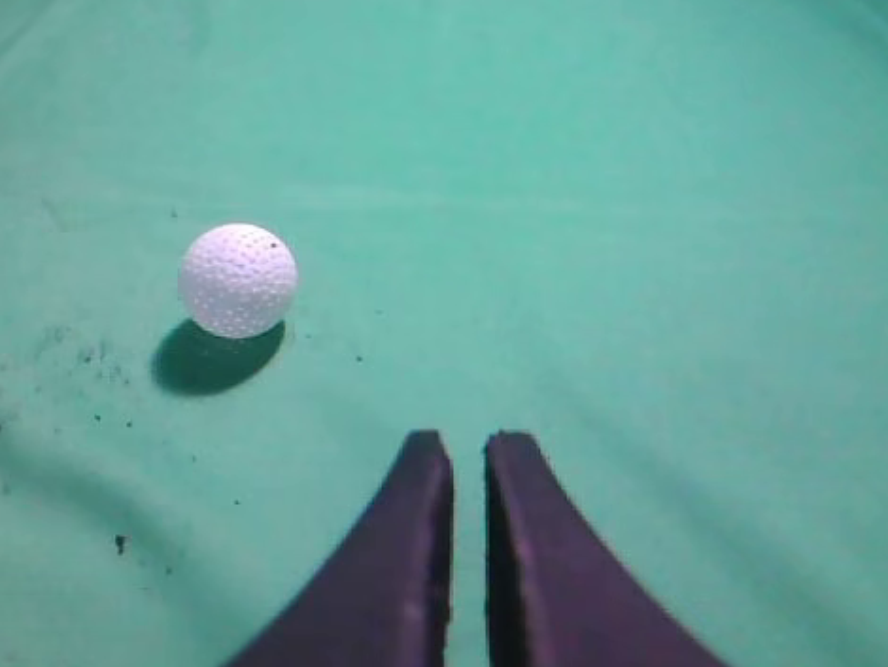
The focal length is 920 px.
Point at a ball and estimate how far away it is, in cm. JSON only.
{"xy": [235, 271], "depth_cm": 31.4}
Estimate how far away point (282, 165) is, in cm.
42.0
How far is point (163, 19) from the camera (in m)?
0.540
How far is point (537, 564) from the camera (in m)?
0.084
